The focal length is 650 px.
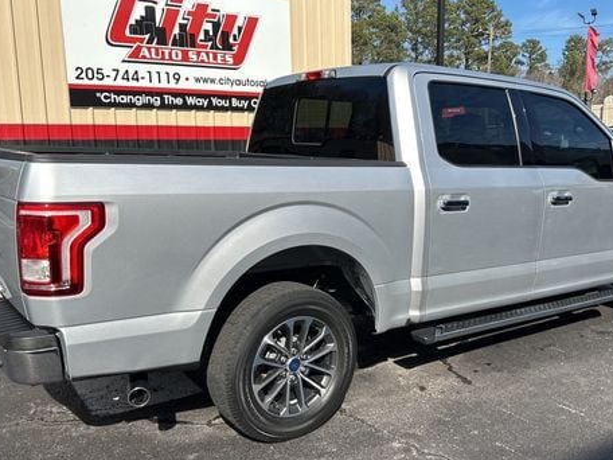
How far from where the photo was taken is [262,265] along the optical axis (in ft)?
10.9

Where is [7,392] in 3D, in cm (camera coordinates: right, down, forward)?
(-187, 102, 411)

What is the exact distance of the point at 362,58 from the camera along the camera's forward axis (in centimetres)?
5003

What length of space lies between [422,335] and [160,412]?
63.3 inches

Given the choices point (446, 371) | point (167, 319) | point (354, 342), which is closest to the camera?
point (167, 319)

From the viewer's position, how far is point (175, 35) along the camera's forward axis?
11.0 m

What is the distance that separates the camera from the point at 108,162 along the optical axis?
2.74 metres

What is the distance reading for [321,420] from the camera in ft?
11.6

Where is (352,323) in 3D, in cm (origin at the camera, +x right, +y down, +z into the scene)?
(28, 55, 382)

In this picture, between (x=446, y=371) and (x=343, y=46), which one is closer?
(x=446, y=371)

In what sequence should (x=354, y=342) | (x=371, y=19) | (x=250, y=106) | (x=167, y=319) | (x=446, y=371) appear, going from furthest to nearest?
(x=371, y=19)
(x=250, y=106)
(x=446, y=371)
(x=354, y=342)
(x=167, y=319)

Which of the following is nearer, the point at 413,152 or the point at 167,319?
the point at 167,319

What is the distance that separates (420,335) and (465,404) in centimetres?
51

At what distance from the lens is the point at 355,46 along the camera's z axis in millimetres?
49476

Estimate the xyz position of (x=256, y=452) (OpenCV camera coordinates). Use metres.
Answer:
(-0.26, 1.14, 3.30)

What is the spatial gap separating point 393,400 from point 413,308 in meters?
0.59

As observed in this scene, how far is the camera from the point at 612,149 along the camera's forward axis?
497 cm

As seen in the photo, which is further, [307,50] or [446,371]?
[307,50]

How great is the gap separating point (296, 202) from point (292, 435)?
4.04ft

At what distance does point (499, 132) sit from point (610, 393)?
1823 millimetres

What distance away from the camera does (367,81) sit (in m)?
3.99

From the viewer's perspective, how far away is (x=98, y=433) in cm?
353

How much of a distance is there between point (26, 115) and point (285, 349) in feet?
26.0
